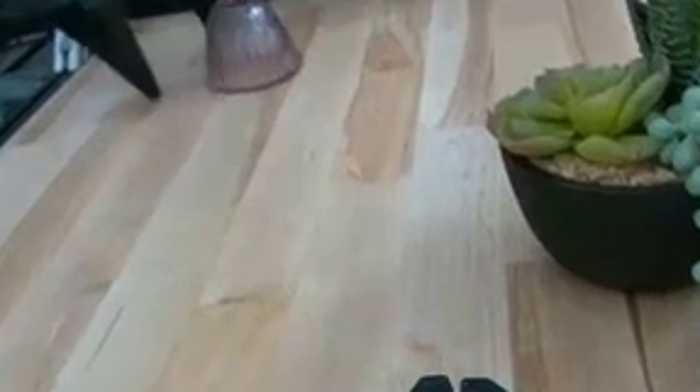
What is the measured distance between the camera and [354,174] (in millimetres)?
415

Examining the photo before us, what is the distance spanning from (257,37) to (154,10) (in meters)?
0.222

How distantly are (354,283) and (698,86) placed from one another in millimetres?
154

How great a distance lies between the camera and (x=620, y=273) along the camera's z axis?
0.265 m

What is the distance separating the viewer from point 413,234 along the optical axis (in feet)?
1.168

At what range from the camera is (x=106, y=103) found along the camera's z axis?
56.4 cm

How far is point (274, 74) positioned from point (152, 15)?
0.755 ft

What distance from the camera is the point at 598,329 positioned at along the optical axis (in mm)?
280

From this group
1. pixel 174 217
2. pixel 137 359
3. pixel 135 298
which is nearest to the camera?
pixel 137 359

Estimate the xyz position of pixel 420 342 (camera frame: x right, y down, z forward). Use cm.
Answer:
(2.7, 5.5, 29.3)

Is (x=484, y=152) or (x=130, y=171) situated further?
(x=130, y=171)

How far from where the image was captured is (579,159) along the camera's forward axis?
25.6cm

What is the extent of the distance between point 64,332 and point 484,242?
7.21 inches

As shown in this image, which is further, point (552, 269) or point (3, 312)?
point (3, 312)

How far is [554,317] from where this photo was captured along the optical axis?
290 mm

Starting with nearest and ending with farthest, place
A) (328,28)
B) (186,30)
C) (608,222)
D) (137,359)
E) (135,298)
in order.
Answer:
(608,222)
(137,359)
(135,298)
(328,28)
(186,30)

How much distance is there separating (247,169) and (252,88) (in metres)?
0.114

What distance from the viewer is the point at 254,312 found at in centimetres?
32.9

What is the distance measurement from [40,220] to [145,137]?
95 mm

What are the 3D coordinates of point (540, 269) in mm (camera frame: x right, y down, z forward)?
(77, 30, 317)

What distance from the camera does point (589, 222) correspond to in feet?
0.849

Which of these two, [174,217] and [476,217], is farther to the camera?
[174,217]

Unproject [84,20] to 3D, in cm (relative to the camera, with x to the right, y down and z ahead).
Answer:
(-16.4, -10.7, 51.7)
